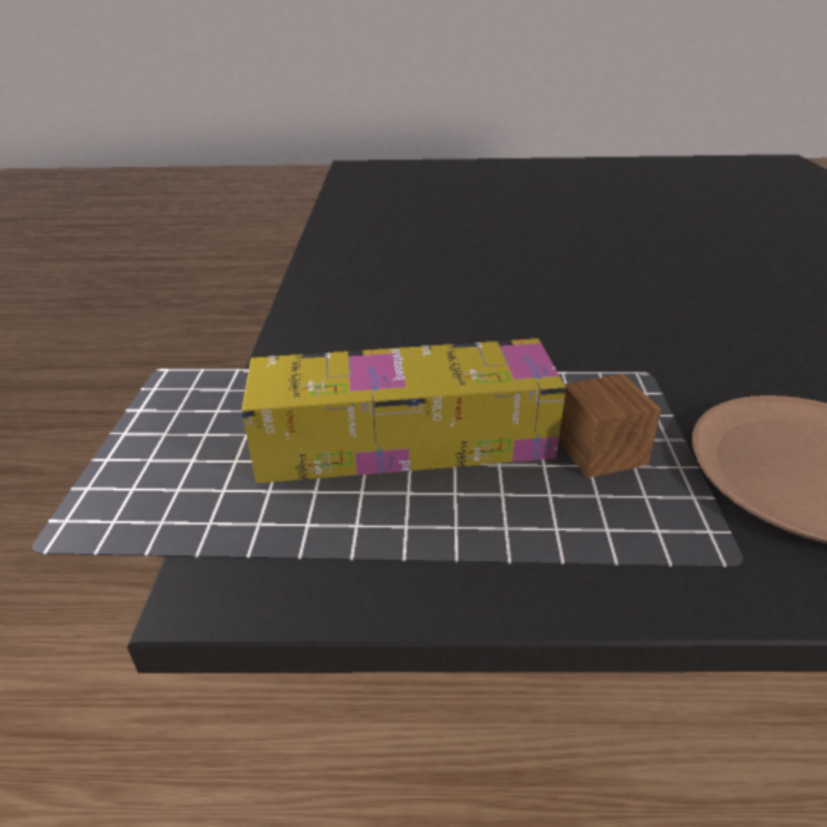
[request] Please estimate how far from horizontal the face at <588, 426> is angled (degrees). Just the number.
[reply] 89
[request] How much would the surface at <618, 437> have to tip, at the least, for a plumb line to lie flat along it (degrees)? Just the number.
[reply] 0
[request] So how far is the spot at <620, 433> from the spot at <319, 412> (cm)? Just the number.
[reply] 21.0
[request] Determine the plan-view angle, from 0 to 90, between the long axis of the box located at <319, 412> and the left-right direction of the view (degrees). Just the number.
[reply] 6
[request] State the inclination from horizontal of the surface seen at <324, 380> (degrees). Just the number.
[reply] 0
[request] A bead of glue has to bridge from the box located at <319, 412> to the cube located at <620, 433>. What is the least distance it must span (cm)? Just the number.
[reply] 0.8
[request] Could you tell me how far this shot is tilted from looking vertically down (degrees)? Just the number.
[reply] 55
